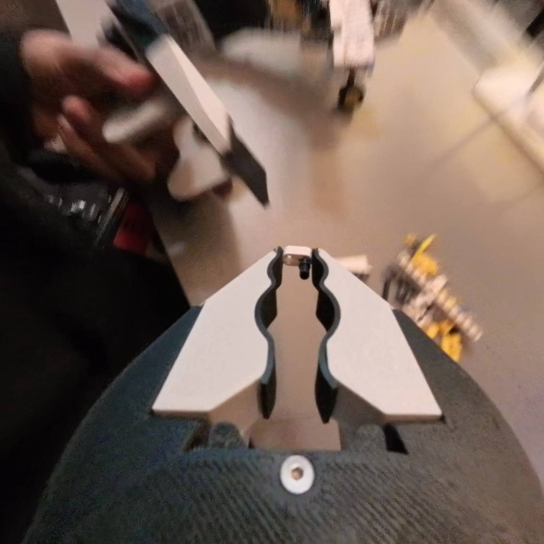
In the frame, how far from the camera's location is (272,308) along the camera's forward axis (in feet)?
0.35

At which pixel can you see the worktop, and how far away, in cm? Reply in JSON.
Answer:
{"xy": [382, 187], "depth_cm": 30.4}

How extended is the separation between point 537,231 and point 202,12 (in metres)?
0.42

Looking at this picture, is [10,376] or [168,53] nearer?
[168,53]

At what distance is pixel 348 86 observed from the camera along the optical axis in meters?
0.32

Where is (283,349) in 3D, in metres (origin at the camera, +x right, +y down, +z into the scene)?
(0.011, 0.061, 0.220)

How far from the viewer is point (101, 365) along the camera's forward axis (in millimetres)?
223

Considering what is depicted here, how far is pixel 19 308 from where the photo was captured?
0.620 ft

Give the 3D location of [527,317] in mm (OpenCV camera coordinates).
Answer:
(270, 48, 273)

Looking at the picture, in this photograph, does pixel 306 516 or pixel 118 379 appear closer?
pixel 306 516

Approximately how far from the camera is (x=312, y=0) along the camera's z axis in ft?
0.89

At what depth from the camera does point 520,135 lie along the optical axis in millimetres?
394

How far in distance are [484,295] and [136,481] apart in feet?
1.08

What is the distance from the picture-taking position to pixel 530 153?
1.270 feet

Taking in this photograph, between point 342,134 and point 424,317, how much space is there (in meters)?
0.22

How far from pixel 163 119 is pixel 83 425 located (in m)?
0.14

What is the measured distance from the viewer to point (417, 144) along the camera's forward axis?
0.34 m

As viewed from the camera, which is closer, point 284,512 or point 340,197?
point 284,512
